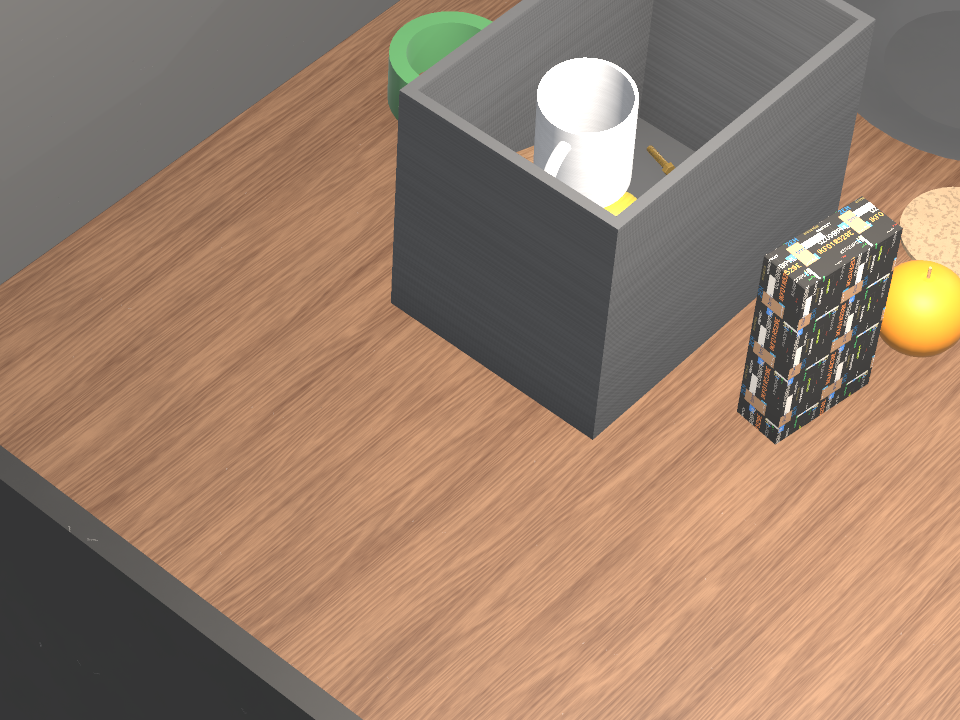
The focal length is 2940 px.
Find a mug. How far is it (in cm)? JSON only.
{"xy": [587, 110], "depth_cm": 217.4}
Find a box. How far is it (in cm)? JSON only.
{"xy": [818, 319], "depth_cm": 208.6}
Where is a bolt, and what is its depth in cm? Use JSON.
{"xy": [660, 160], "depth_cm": 234.9}
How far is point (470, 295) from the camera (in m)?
2.164
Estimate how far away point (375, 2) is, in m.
2.803
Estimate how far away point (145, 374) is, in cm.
218.2
